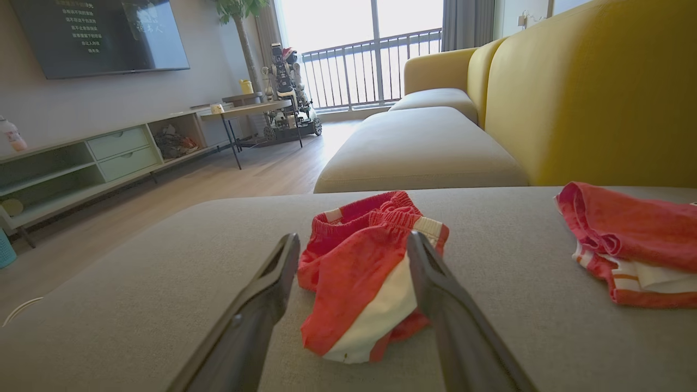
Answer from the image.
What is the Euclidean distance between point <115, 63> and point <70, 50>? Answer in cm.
Roughly 30.3 cm.
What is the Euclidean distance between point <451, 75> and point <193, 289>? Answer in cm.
Roughly 292.5 cm.
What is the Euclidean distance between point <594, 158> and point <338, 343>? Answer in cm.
Roughly 65.7 cm.
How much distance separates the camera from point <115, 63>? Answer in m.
Roughly 2.066 m.
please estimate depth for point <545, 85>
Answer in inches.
Roughly 23.5 in.
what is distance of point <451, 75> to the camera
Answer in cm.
Roughly 256.4 cm.
